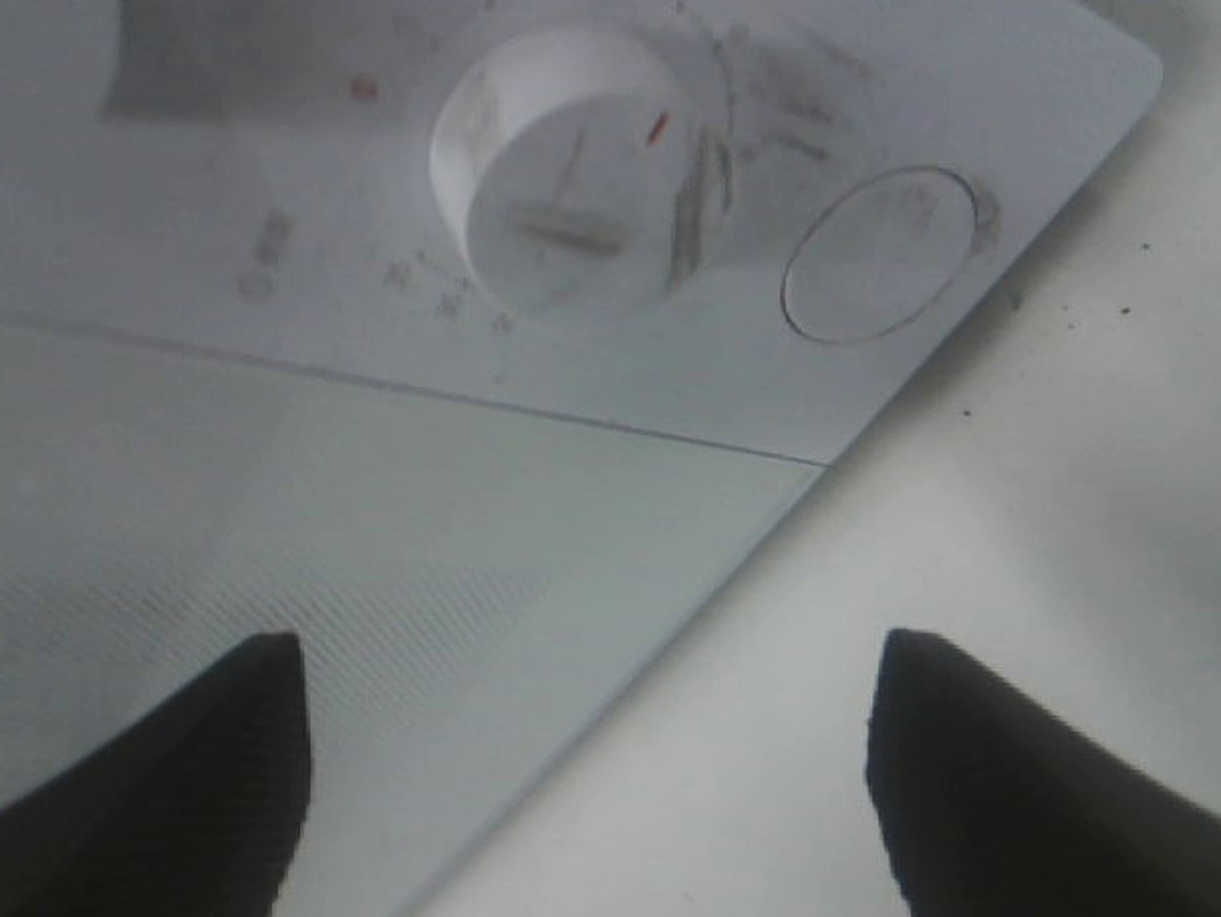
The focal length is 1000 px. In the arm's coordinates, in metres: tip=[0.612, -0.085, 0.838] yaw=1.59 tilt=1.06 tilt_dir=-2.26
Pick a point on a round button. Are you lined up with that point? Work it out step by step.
Round button: at (891, 242)
Where the gripper would land if lowered straight down: (1045, 703)
Gap right in the image ≈ 0.006 m, ignoring height (the point only appears left of the landing spot because of the viewpoint)
Gap up in the image ≈ 0.075 m
Image right, in the arm's axes = (cos(yaw), sin(yaw)) = (cos(1.59), sin(1.59)) = (-0.019, 1.000)
Image up, in the arm's axes = (-sin(yaw), cos(yaw)) = (-1.000, -0.019)
Move = gap right × image right + gap up × image up = 0.006 × (-0.019, 1.000) + 0.075 × (-1.000, -0.019) = (-0.075, 0.005) m
New position = tip + move = (0.612, -0.085) + (-0.075, 0.005) = (0.537, -0.080) m
Length of the move = √((-0.075)² + 0.005²) = 0.075 m
Lined up (within 0.02 m)? 0.075 ≥ 0.02, so no
